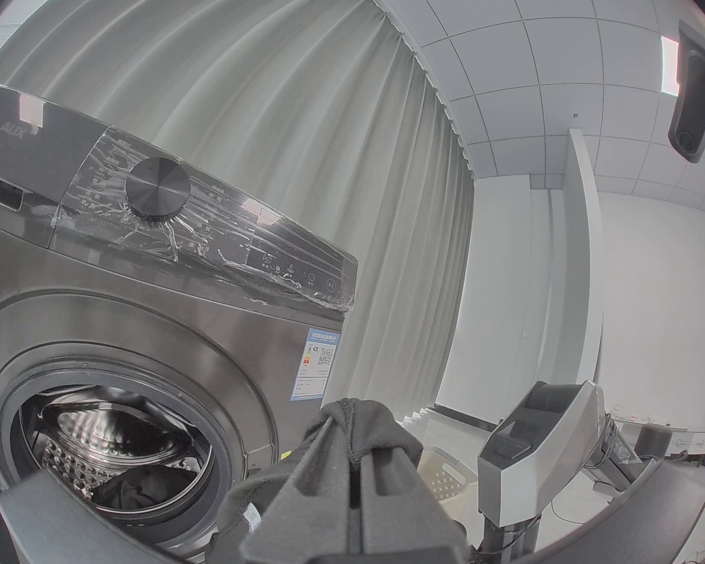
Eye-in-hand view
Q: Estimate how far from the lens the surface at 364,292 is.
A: About 105.3cm.
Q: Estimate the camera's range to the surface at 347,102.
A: About 89.0cm.
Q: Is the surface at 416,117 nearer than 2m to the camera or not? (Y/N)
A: Y.
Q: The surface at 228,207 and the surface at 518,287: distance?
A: About 267.2cm.
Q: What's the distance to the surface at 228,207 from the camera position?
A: About 21.0cm.
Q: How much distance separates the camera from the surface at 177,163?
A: About 16.5cm.
